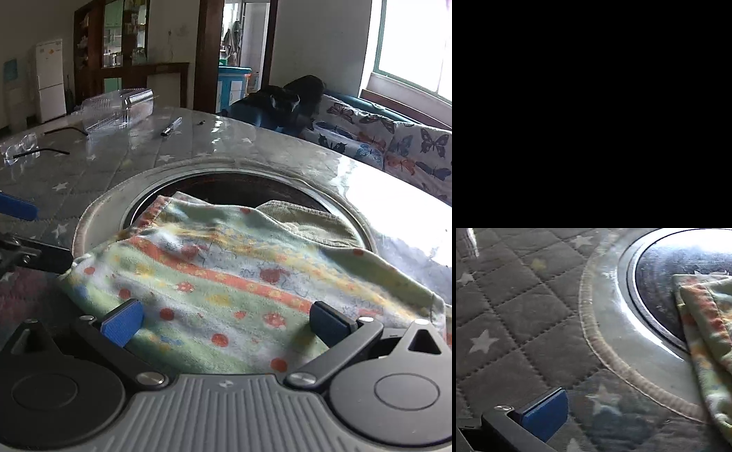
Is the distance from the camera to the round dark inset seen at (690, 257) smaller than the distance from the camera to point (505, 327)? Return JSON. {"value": false}
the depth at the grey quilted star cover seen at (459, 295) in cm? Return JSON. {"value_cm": 26.9}
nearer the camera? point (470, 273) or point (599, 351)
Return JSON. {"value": "point (599, 351)"}
